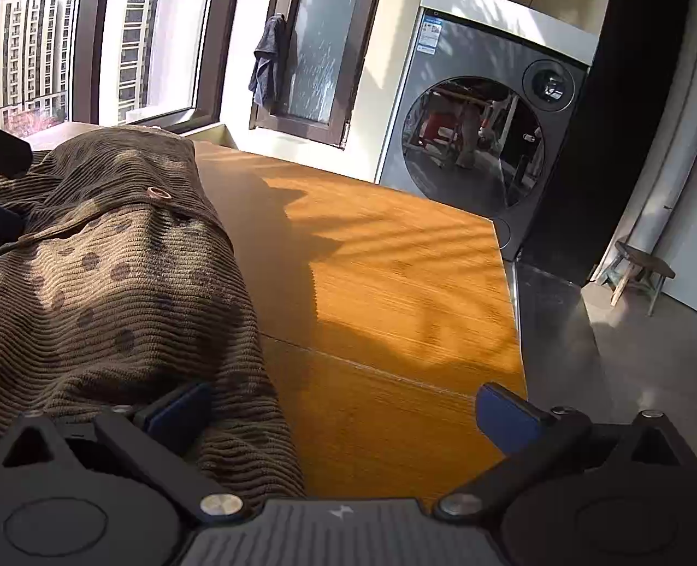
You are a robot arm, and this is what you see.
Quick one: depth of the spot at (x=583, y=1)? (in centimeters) Approx. 142.0 centimeters.
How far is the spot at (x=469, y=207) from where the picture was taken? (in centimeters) Approx. 146.6 centimeters.
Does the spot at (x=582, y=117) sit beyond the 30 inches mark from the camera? Yes.
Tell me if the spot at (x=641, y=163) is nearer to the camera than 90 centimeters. No.
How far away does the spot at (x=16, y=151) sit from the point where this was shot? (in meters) Approx. 0.136 meters.
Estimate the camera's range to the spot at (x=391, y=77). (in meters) Approx. 1.369 meters.
